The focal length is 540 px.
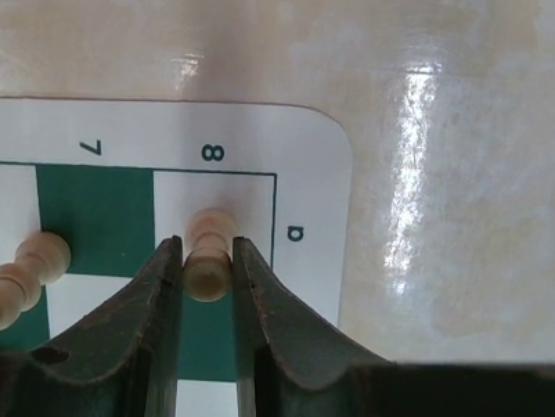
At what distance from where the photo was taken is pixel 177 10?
14.6 cm

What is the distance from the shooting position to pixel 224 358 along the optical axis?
0.599 ft

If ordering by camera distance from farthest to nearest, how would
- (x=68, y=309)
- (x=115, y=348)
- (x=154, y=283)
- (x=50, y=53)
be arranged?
(x=68, y=309)
(x=50, y=53)
(x=154, y=283)
(x=115, y=348)

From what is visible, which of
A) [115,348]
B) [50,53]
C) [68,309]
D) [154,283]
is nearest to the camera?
[115,348]

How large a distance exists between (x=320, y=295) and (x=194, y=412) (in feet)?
0.202

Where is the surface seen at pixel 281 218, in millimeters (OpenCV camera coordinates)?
(1, 3, 166)

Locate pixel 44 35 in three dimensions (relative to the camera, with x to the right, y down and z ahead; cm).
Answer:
(-6.7, -5.0, 14.7)

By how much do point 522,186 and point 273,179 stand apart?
0.073m

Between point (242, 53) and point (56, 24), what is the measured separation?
0.178ft

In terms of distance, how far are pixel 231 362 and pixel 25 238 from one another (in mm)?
78

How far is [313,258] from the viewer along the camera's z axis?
17.1 centimetres

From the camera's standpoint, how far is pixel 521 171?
6.46 inches

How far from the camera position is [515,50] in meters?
0.152

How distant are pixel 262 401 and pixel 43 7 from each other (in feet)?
0.429

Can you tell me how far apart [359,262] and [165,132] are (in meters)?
0.072

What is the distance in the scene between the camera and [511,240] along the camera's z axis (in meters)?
0.171

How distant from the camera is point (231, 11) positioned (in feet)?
0.480

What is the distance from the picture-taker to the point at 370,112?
0.157m

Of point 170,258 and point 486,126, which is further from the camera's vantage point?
point 486,126

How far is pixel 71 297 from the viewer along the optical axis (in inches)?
6.86

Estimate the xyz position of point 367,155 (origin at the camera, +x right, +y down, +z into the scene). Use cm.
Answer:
(2.6, -1.6, 16.1)

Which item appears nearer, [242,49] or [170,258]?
[170,258]
